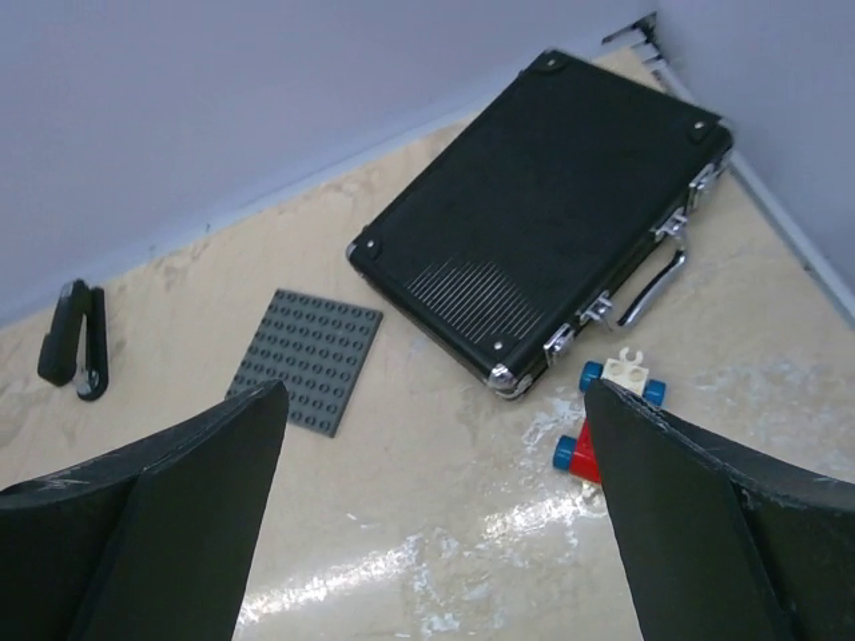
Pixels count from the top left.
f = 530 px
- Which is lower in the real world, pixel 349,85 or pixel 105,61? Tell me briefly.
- Pixel 349,85 is lower.
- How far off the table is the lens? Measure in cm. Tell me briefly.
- The camera is at 43.0 cm.
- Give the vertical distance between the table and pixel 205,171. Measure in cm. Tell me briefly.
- Its height is 5.1 cm.
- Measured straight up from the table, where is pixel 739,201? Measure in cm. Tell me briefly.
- It's 0.0 cm up.
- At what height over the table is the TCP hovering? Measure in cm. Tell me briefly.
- The tips are 29.3 cm up.
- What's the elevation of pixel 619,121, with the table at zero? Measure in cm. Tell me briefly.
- It's 6.2 cm up.
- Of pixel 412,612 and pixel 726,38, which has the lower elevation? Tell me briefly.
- It's pixel 412,612.
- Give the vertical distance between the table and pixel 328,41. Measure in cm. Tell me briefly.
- It's 12.5 cm up.
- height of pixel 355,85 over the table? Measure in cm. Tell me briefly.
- Its height is 7.0 cm.
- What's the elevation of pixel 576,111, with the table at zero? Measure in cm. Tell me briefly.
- Its height is 6.2 cm.
